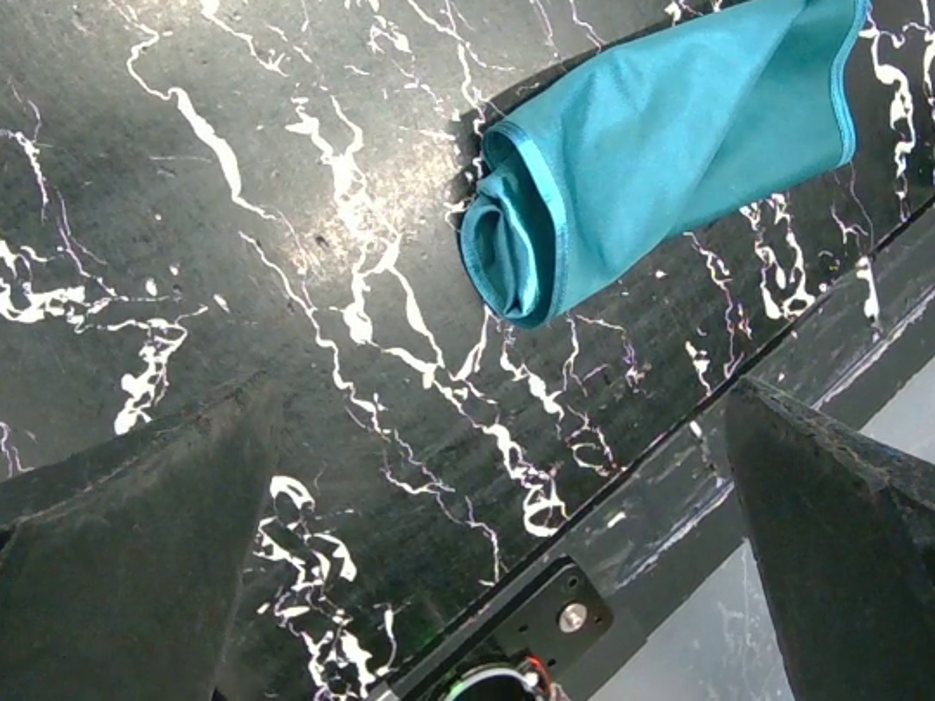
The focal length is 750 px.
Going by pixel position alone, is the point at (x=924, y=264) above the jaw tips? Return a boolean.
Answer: true
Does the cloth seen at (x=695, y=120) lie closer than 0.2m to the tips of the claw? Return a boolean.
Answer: false
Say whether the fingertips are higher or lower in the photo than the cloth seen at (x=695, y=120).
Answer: lower
